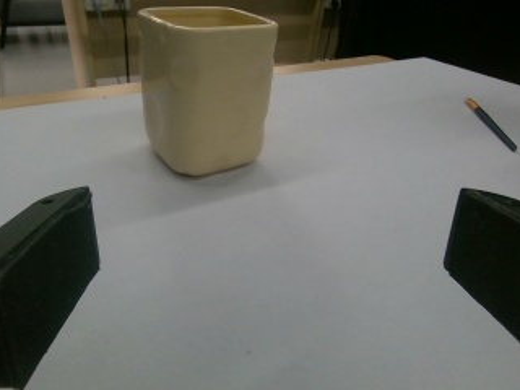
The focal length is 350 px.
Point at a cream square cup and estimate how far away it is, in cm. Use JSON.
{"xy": [207, 44], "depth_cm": 22.0}
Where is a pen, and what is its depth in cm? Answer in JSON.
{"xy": [472, 103], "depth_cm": 46.0}
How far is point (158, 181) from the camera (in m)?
0.278
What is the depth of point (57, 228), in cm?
7.4
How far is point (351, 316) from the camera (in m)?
0.185
